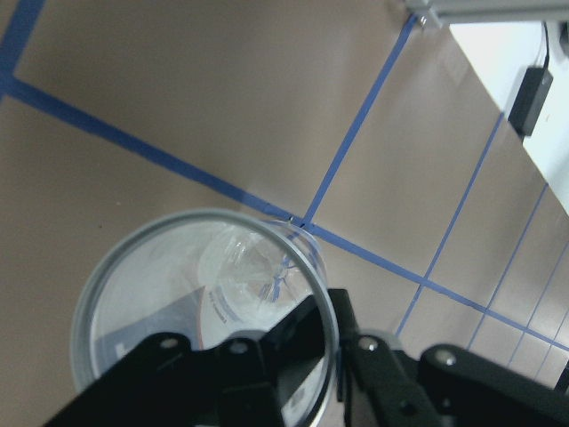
Query: Depth to point x=301, y=229, please. Answer in mm. Reply in plain English.
Result: Maybe 370 millimetres.
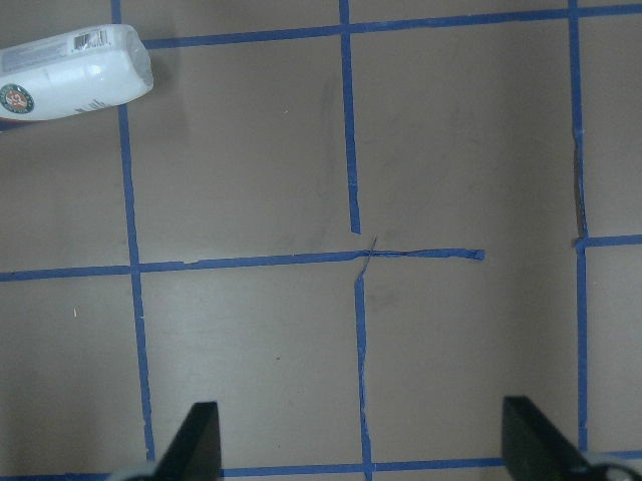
Query: Depth to point x=507, y=369, please. Answer in mm. Reply in plain English.
Result: Maybe 506 millimetres.
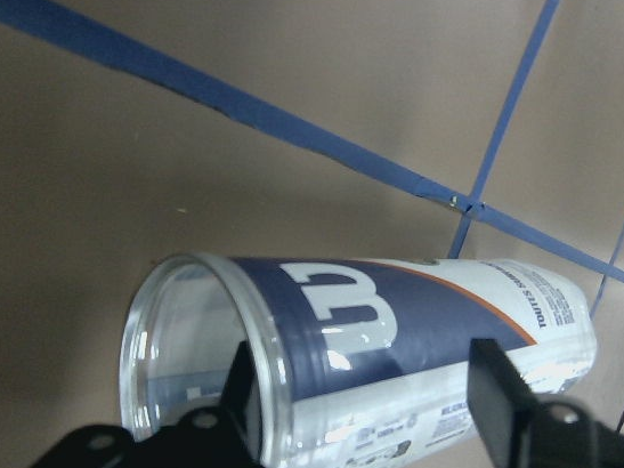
Query: Depth to point x=329, y=96, please. Answer in mm. Reply in plain English.
Result: Maybe 199 millimetres.
